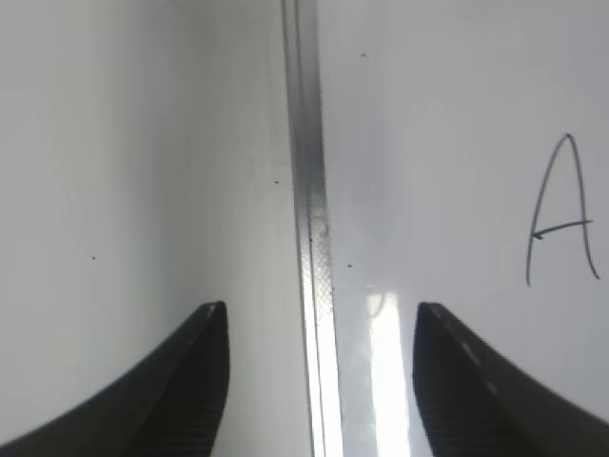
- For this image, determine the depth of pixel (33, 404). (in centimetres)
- 28.2 cm.
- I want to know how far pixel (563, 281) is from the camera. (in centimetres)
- 27.1 cm.
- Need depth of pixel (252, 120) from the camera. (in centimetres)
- 27.3 cm.
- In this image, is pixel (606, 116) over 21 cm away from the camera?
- Yes.
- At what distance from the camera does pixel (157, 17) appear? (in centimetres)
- 27.0 cm.
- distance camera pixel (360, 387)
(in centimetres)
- 27.5 cm.
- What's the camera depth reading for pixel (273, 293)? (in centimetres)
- 27.8 cm.
